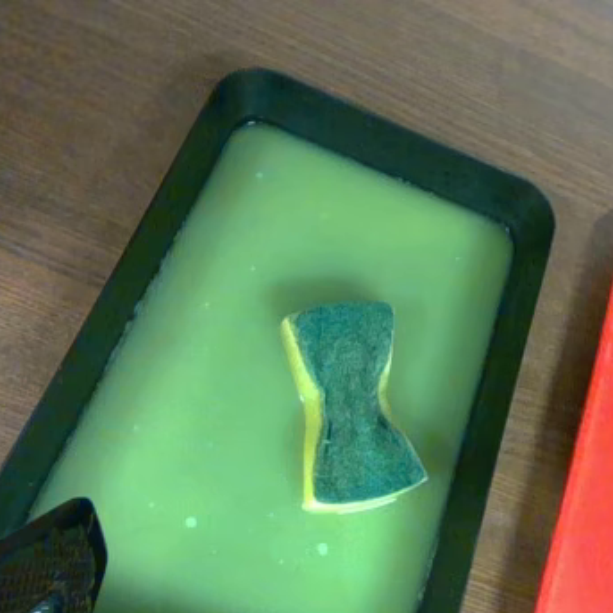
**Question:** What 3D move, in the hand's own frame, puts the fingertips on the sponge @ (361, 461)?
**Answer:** It's 1.3 cm to the left, 9.8 cm down and 13.5 cm forward in the gripper's frame.

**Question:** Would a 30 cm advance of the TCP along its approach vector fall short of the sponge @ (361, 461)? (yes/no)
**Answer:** no

